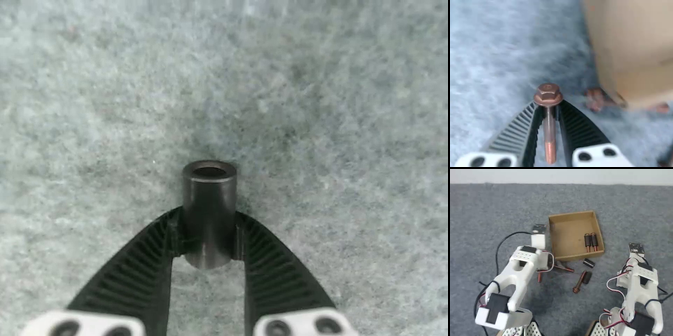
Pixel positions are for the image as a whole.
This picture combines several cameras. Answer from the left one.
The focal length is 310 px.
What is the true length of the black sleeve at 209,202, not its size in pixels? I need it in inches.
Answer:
1.5 in
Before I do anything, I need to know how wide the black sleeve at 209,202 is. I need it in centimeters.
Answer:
1.8 cm
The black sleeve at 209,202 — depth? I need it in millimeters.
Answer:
102 mm
